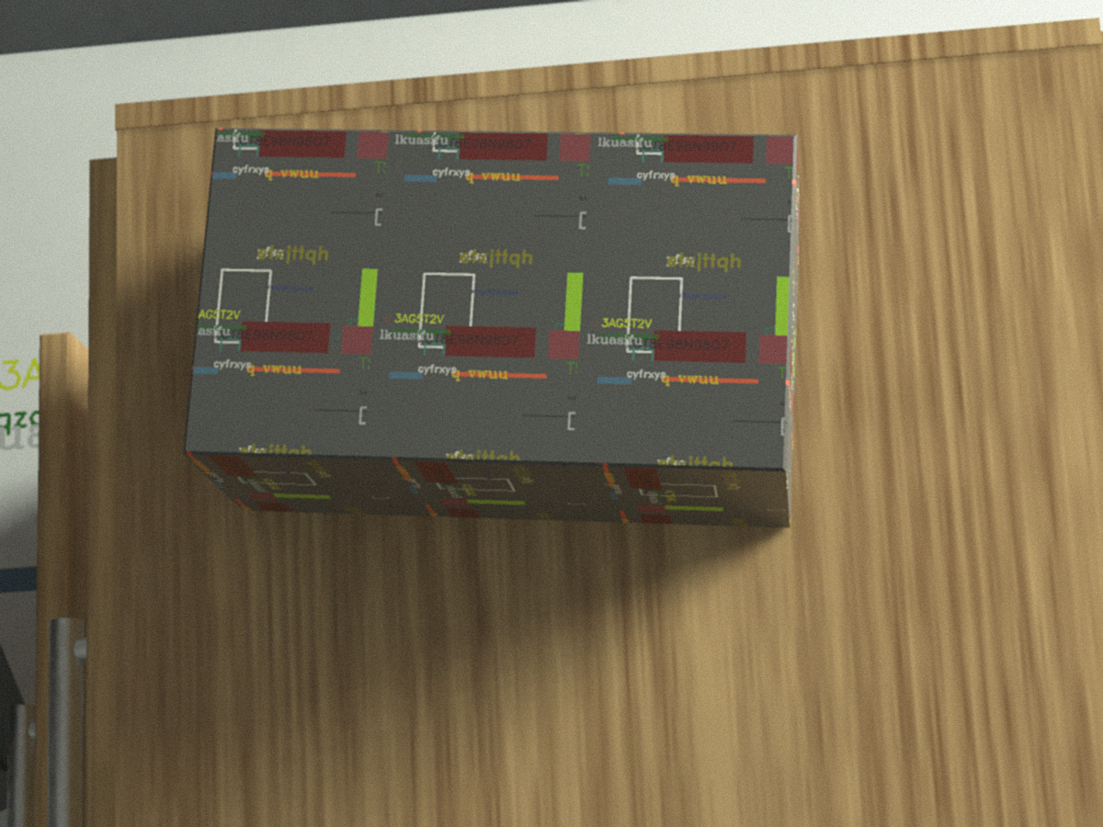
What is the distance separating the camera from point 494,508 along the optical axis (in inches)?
26.17

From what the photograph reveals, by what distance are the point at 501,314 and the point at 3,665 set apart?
48.3cm

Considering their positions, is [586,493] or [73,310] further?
[73,310]

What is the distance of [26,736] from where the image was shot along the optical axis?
0.934 meters

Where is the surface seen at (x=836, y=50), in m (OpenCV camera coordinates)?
(0.084, -0.107, 0.703)

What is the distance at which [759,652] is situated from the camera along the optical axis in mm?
660

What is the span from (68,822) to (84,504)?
0.176m

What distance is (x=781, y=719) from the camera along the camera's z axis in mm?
655

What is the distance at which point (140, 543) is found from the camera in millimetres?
688

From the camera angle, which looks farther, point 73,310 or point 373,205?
point 73,310

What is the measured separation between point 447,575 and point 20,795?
324 mm

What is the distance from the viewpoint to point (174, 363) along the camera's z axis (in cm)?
70.1

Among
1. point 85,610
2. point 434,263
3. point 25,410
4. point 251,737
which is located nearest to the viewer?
point 434,263

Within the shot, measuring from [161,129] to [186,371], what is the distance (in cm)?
7.7

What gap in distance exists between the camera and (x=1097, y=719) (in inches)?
25.40

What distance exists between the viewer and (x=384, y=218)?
633 millimetres

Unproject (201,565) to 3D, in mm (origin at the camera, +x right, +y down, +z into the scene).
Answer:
(-100, 44, 684)
